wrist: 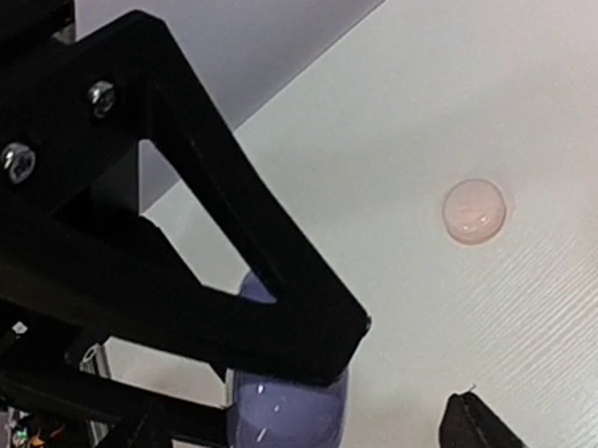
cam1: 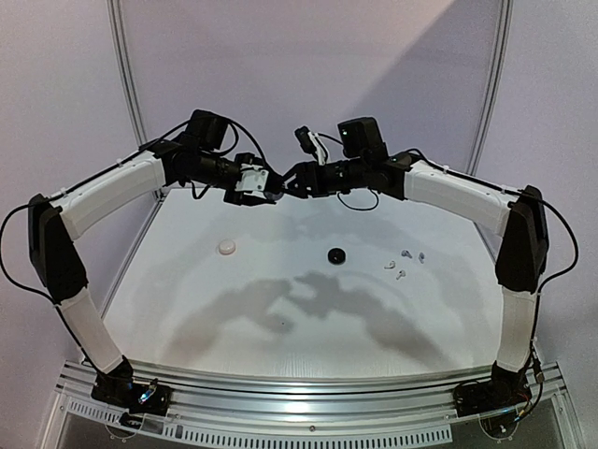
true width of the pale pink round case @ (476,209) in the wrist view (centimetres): 4.9
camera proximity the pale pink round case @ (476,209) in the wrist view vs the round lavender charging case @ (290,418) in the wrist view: round lavender charging case
